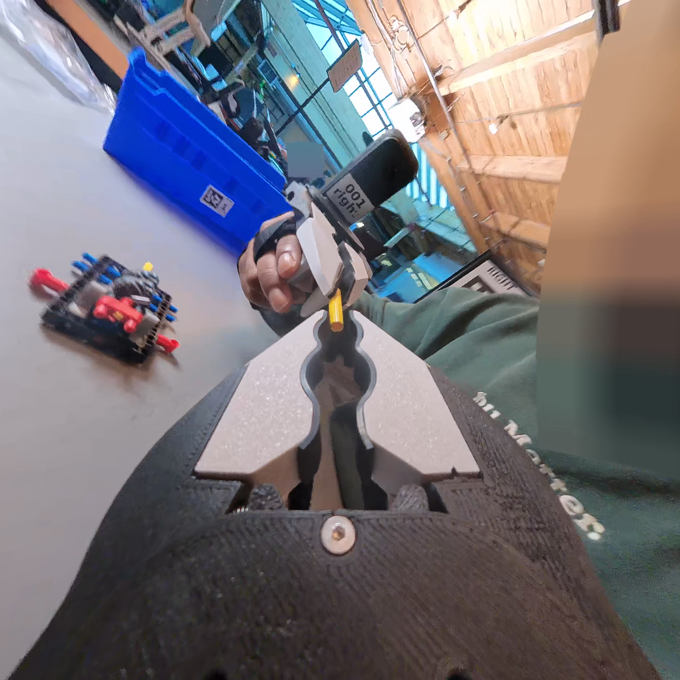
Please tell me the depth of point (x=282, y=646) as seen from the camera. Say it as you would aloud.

Four centimetres

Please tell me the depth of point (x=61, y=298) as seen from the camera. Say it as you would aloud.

Seventeen centimetres

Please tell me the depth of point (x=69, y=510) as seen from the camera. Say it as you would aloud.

Twelve centimetres

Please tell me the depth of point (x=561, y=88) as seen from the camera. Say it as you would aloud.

Two hundred eighty-six centimetres

